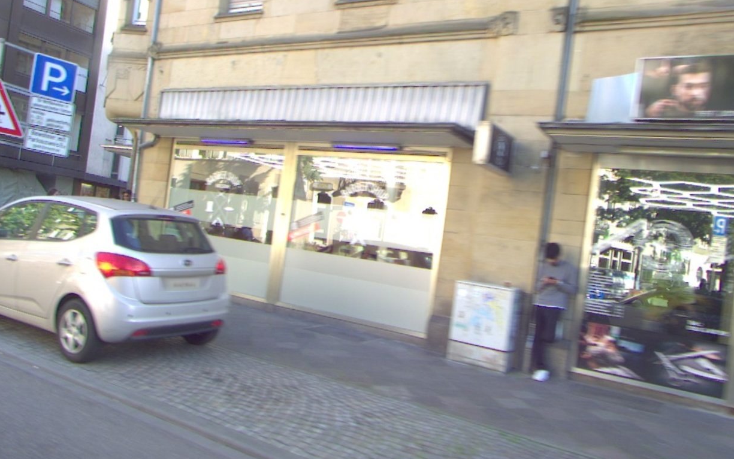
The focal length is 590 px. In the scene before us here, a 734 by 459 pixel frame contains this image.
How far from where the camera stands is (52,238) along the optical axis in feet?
21.4

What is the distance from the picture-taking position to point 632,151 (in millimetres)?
6861

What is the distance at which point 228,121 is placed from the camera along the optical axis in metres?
9.53

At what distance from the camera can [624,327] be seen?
25.3ft

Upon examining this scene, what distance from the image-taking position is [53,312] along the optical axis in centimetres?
610

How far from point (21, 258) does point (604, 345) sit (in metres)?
6.88

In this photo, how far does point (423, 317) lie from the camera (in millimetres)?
8597

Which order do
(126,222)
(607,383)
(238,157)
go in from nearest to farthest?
(126,222)
(607,383)
(238,157)

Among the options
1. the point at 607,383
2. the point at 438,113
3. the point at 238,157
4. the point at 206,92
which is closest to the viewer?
the point at 607,383

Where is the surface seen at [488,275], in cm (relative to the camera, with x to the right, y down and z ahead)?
(167, 60, 806)

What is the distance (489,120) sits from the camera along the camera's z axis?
8328mm

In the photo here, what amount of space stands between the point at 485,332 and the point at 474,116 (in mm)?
2907

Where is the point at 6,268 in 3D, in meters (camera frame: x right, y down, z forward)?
(-3.99, 0.42, 6.59)

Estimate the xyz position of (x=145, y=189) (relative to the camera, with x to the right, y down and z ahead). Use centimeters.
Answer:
(-449, -79, 1207)

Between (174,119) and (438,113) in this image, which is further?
(174,119)

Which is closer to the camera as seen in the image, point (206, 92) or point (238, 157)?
point (206, 92)

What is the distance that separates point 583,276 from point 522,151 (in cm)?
177

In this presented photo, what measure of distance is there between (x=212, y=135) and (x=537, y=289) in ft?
20.7

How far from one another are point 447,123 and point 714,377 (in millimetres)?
4582

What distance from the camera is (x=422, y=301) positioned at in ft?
28.3

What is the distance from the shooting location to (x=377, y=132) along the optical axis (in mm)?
8236

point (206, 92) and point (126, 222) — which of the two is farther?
point (206, 92)

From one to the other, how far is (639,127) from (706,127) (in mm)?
631
